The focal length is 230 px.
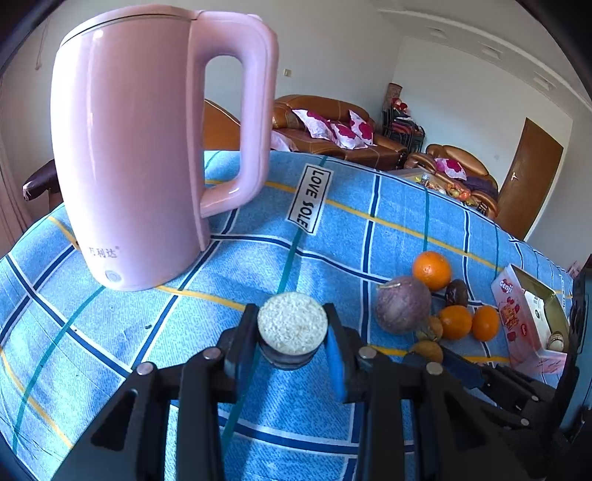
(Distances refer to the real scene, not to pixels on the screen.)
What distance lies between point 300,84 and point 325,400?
292.9cm

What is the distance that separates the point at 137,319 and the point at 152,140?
130 mm

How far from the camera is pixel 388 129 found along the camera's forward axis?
3.232 m

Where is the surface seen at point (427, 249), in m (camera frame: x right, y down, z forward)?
(0.174, -0.005, 0.248)

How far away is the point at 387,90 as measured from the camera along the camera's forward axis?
3.154 meters

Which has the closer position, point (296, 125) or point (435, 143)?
point (296, 125)

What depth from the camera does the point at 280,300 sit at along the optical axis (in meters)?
0.102

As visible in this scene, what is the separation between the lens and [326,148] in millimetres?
1776

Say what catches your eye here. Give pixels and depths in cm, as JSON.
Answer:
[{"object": "tall pink plastic kettle", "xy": [147, 141], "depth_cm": 10.9}, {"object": "blue checked tablecloth", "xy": [333, 229], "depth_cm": 24.3}, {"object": "round rice-topped dark cake", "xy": [291, 328], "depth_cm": 9.5}]

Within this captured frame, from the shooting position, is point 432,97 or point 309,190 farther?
point 432,97

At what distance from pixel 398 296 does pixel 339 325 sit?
0.257 ft

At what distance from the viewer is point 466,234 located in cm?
25.6

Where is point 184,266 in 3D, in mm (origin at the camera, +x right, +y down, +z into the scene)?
(-94, 12, 188)

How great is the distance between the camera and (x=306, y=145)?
170.4 centimetres

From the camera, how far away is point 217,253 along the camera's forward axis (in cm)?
21.0

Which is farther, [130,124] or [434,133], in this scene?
[434,133]

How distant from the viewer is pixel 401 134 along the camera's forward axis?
305.6 cm

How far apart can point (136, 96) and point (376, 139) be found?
3453mm
